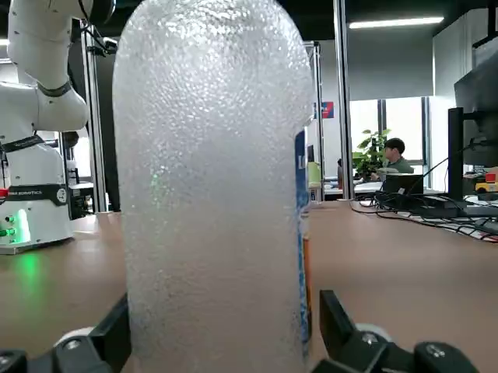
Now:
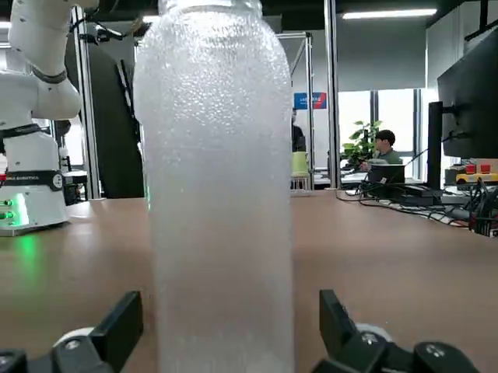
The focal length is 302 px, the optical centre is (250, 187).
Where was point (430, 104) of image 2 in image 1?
[450, 110]
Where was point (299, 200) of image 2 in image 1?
[312, 213]
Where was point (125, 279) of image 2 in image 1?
hidden
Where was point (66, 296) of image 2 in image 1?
[63, 329]
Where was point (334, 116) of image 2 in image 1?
[346, 123]
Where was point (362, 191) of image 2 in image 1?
[379, 202]
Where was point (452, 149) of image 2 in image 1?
[473, 157]
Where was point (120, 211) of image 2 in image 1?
hidden
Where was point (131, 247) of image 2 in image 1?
hidden
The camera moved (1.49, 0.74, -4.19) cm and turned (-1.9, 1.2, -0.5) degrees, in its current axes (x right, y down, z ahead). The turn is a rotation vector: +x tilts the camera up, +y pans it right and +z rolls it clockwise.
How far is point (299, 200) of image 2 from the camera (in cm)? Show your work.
In image 1: (312, 213)
Lens distortion: small
Without the rotation = (312, 213) rotated by (1.9, -1.2, 0.5) degrees = (305, 203)
Shift in x = 305 − 299 = 6 px, too small to triangulate
Estimated depth ≈ 113.0 cm
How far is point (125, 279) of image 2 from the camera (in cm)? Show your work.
In image 1: hidden, so can't triangulate
Estimated depth ≈ 41.3 cm
